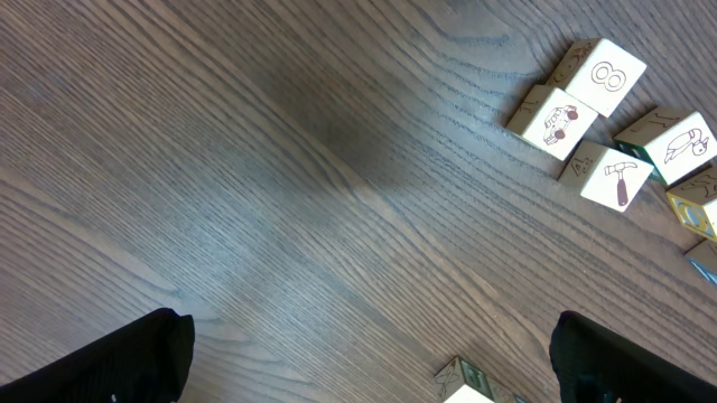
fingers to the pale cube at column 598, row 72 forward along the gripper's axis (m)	0.129
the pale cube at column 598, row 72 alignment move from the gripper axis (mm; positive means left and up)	[-125, 50]
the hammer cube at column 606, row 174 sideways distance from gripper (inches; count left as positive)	-5.6
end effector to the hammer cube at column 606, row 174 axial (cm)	12.3
